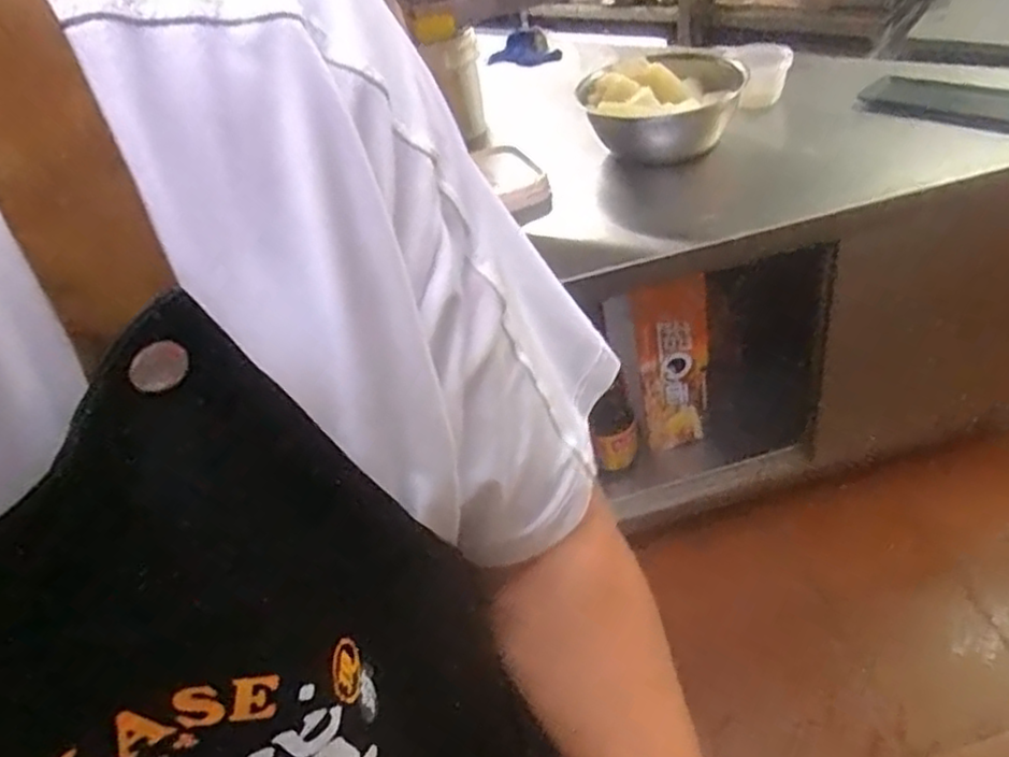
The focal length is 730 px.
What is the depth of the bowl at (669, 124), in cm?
140.1
